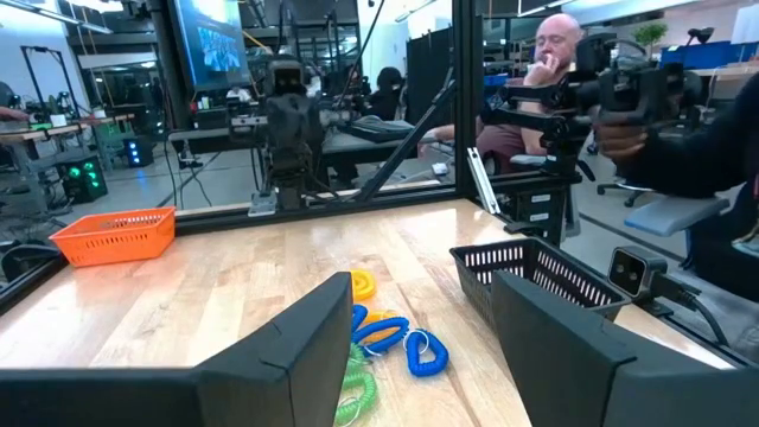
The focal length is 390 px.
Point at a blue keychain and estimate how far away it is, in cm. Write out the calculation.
Location: (422, 369)
Edges: (407, 355), (444, 348)
Size in pixels = √((444 − 407)² + (355 − 348)²) = 38 px
Actual size ≈ 3.5 cm
Depth = focal length × actual size ÷ size in pixels = 390 × 3.5 ÷ 38 = 35.9 cm
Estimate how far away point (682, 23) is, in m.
3.537
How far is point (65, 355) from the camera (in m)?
0.393
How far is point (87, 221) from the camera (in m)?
0.653
